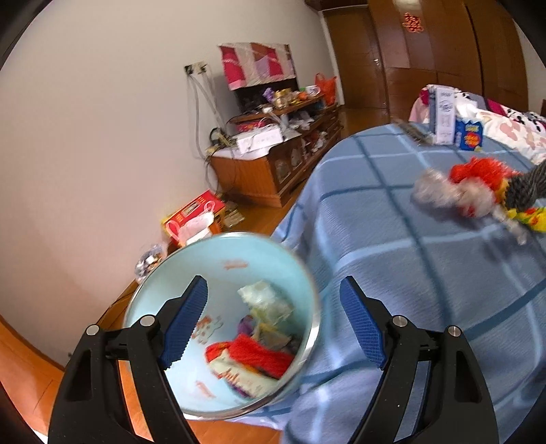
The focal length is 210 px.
point (384, 312) camera range = 73 mm
which farther point (294, 260) vs point (205, 99) = point (205, 99)
lens-to-point (249, 117) distance = 1347 mm
viewer distance to point (431, 226) = 179 mm
more distant of point (414, 208) / point (316, 58) = point (316, 58)
